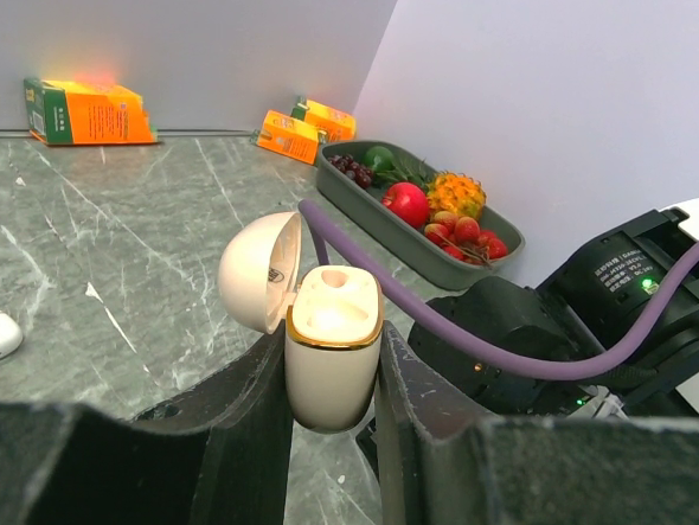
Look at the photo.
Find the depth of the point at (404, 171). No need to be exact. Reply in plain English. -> It's 864 mm away.
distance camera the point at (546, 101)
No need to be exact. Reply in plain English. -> Maybe 751 mm.
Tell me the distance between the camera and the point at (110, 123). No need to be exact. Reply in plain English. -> Close to 641 mm.
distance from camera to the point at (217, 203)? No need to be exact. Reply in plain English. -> The camera is 647 mm from the point at (217, 203).
